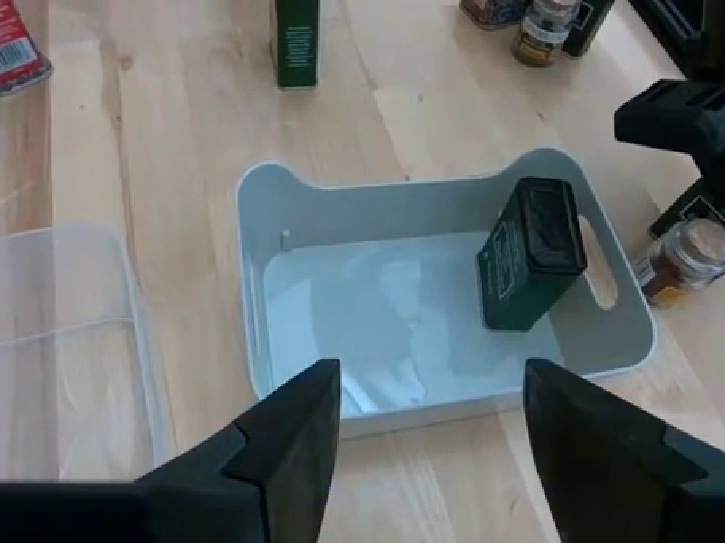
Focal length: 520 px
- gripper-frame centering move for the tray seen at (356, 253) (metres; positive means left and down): (0.029, 0.043)
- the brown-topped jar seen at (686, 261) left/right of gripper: right
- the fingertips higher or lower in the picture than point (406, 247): lower
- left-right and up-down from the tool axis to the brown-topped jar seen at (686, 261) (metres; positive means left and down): (-0.174, 0.039)
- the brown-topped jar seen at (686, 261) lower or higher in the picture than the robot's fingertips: higher
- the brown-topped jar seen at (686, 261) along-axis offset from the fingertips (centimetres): 20.3
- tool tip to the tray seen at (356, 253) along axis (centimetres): 23.1
